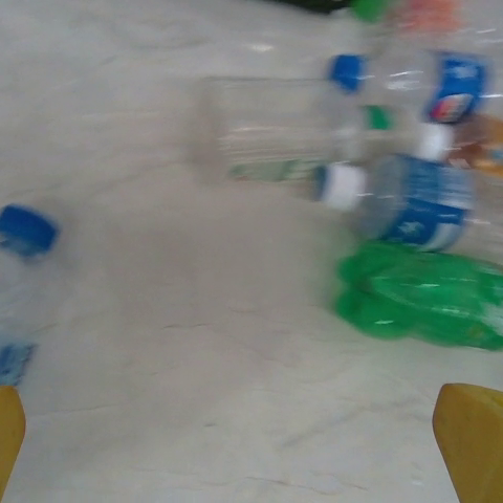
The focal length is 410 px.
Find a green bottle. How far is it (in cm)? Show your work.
Location: (440, 299)
Edges: (443, 343), (453, 254)
Apparent size = √((453 - 443)² + (343 - 254)²) = 90 px
Actual size ≈ 5.5 cm
Depth = focal length × actual size / apparent size = 410 × 5.5 / 90 = 25.1 cm
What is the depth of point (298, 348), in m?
0.268
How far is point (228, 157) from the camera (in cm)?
25.3
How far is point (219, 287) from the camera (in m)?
0.271
